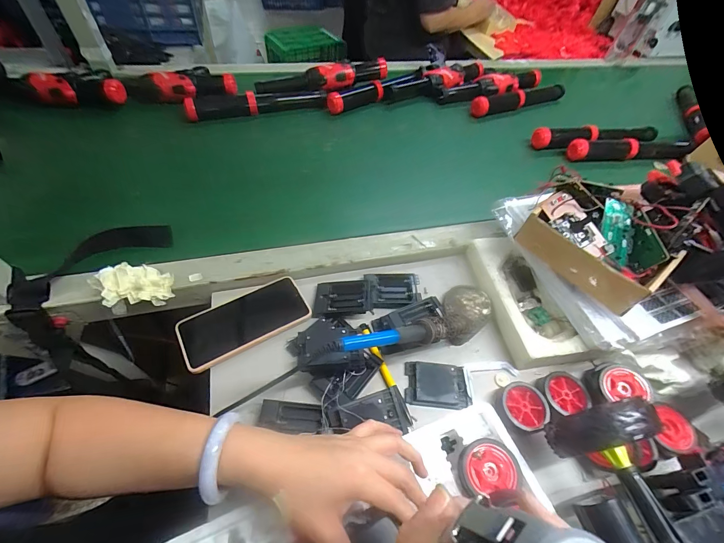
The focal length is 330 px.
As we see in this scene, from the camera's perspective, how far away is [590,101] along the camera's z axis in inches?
48.01

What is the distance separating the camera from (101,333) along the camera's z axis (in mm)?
576

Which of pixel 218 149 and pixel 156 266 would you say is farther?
pixel 218 149

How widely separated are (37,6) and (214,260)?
762mm

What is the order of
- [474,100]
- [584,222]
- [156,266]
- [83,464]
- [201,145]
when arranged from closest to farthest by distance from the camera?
[83,464] < [584,222] < [156,266] < [201,145] < [474,100]

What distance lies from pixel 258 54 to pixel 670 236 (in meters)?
2.268

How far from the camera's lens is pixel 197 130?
0.697m

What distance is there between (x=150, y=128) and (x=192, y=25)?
45.5cm

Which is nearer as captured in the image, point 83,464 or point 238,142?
point 83,464

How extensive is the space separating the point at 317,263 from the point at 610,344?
390 millimetres

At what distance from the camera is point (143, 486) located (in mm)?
278

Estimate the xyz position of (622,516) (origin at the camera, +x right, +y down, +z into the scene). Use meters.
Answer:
(0.219, 0.206, 0.274)

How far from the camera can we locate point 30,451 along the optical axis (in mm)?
255

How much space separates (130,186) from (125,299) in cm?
29.7

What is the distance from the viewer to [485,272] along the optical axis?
1.592 feet

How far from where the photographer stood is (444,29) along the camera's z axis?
3.746ft

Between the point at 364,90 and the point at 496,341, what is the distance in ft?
2.120

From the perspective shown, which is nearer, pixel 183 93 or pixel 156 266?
pixel 156 266

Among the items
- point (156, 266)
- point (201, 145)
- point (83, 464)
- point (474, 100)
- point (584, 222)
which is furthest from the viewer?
point (474, 100)

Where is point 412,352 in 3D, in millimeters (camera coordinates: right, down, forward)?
(69, 110, 443)

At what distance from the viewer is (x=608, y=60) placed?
1.101 metres

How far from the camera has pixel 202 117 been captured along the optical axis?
71.2 cm

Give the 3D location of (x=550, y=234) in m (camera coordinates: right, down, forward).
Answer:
(0.245, -0.048, 0.425)
